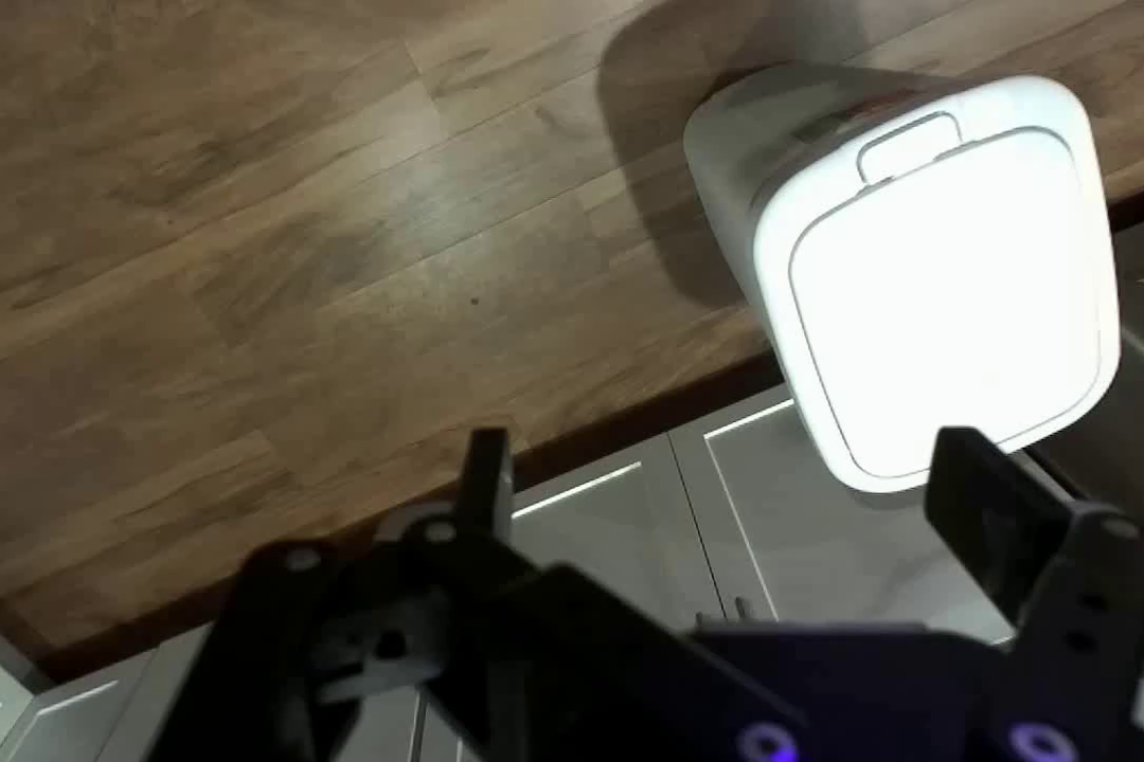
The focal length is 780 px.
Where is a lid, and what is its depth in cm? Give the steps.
Pixel: (949, 292)
Edges: (805, 339), (1096, 273)
Size in the image = √((1096 − 805)² + (339 − 273)²) = 298 px
Actual size ≈ 26.7 cm
Distance from the camera = focal length × actual size / size in the image = 780 × 26.7 / 298 = 69.9 cm
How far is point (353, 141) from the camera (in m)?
1.19
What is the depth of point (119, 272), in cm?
125.5
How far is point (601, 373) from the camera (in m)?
1.40
